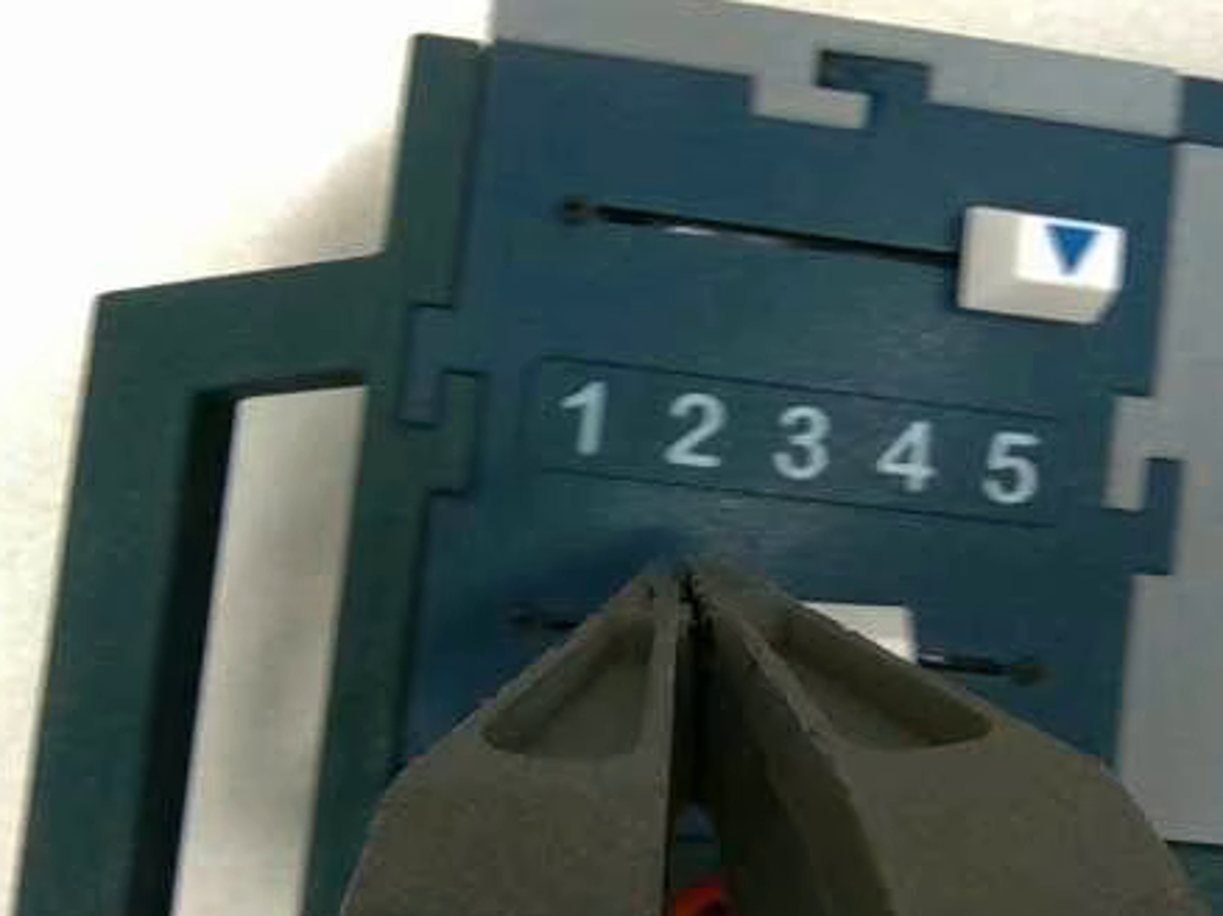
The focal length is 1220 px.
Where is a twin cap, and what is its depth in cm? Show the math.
Position in the image: (1040, 261)
Edge pixels: (961, 256), (1121, 279)
Apparent size = sqrt((1121 - 961)^2 + (279 - 256)^2) = 162 px
True size: about 2.0 cm
Depth = focal length * true size / apparent size = 1220 * 2.0 / 162 = 15.1 cm
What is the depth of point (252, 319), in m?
0.161
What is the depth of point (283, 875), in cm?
24.4
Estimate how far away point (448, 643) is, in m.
0.161
